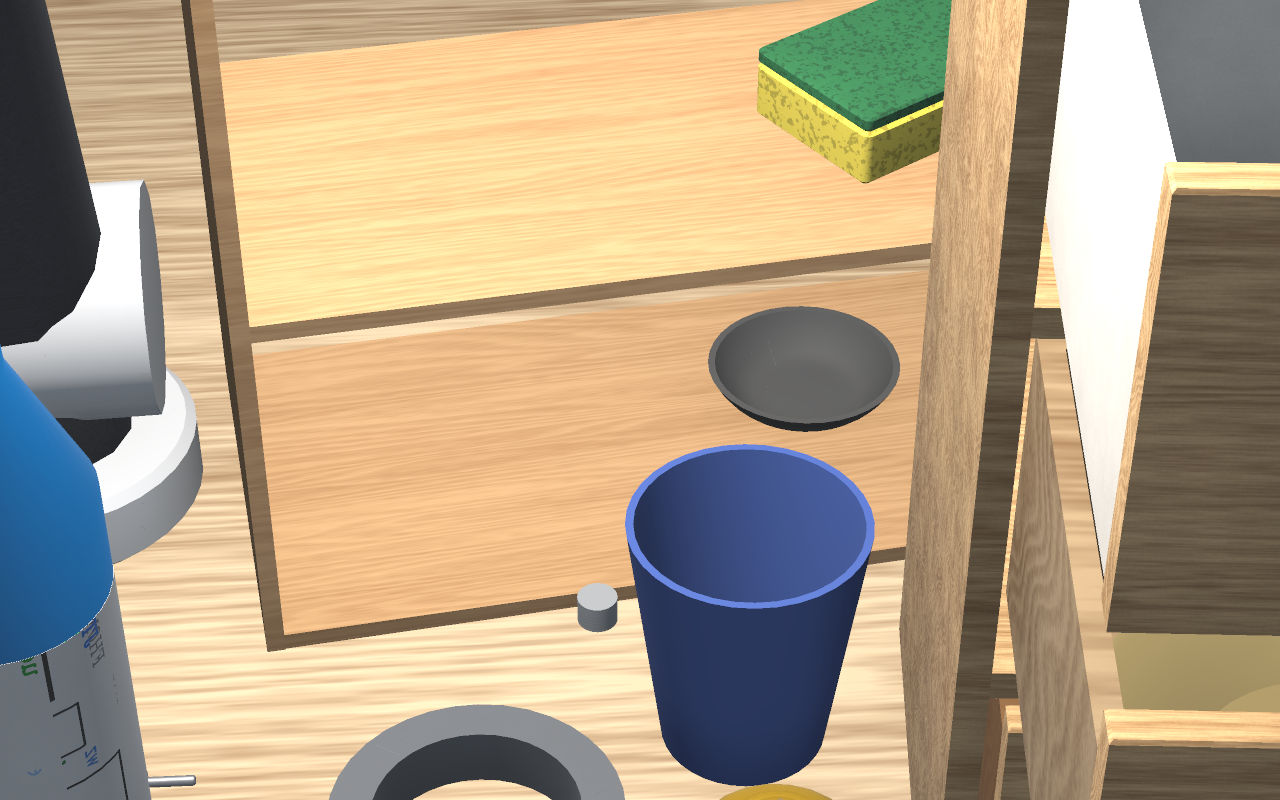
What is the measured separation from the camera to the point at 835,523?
984 mm

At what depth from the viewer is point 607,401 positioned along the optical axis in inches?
45.85

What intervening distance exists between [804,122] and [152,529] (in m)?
0.314

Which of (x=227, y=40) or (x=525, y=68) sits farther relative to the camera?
(x=227, y=40)

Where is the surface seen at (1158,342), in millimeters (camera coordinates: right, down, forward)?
(113, -13, 579)

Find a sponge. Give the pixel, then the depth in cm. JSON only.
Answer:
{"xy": [862, 85], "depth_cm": 102.5}

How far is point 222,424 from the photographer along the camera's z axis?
116.4 centimetres

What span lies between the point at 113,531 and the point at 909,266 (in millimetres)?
402

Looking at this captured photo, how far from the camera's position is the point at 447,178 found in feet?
3.378

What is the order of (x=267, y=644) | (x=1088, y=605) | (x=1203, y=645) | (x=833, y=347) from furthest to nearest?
(x=833, y=347)
(x=267, y=644)
(x=1203, y=645)
(x=1088, y=605)

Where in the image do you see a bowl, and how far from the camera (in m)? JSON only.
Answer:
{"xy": [803, 367], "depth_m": 1.177}

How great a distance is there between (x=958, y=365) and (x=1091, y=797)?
217 mm

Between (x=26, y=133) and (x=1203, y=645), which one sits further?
(x=26, y=133)

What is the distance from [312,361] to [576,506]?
0.510ft

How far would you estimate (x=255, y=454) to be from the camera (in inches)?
38.96

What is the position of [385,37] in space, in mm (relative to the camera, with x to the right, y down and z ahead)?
(-136, -194, 1422)

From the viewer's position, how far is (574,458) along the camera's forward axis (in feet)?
3.720

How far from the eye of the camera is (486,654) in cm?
105.0

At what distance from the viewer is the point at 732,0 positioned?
1.453 m
